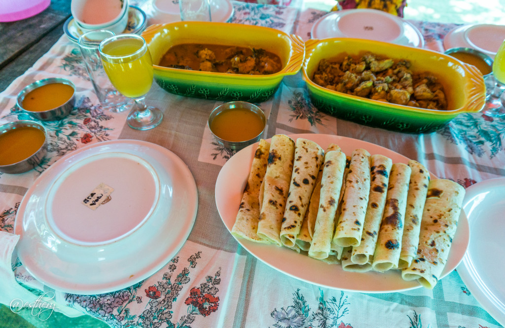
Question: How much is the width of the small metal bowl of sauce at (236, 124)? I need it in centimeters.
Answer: roughly 9.8 centimetres

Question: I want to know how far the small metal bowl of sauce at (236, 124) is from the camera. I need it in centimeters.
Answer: roughly 55.1 centimetres

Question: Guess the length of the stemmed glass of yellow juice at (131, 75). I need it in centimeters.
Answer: roughly 15.8 centimetres

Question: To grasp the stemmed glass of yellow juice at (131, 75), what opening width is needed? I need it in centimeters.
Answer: roughly 7.0 centimetres

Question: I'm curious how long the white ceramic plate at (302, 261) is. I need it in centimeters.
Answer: roughly 30.4 centimetres

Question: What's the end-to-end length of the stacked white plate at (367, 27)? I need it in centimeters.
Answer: roughly 23.9 centimetres

